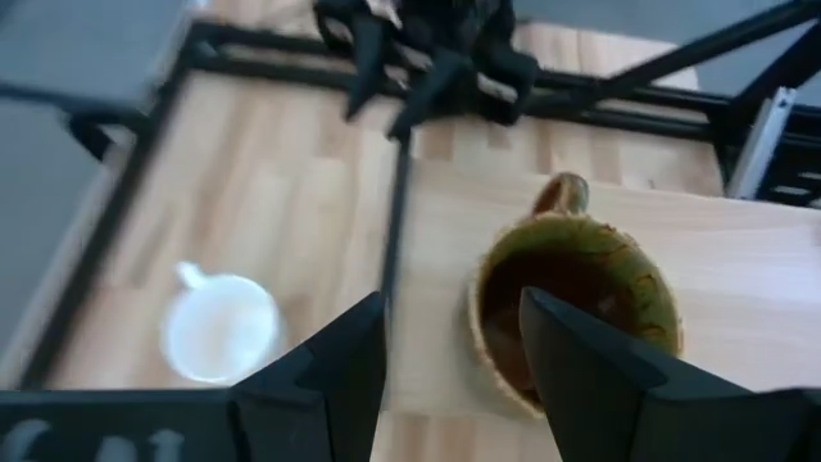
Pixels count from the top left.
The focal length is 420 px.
Using clock directions with 12 straight ahead, is the handle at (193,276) nearer 9 o'clock or 3 o'clock for someone in front of the camera facing it? Answer: 3 o'clock
If the camera were pointing due south, would the handle be west or east of the yellow-lined mug at (562,254)? Answer: east
If the small white mug at (223,327) is tapped gently on its right side as the camera sees it, so it shifts a bit, are the yellow-lined mug at (562,254) and the small white mug at (223,327) closer together or further apart afterwards? Answer: further apart
If the camera moved only as far as the handle is away, would it still fall short of the yellow-lined mug at (562,254)? Answer: no
Seen from the wrist camera, if a straight sideways move brings the gripper against the small white mug at (223,327), which side of the small white mug at (223,327), right or left, stays untouched? Answer: left
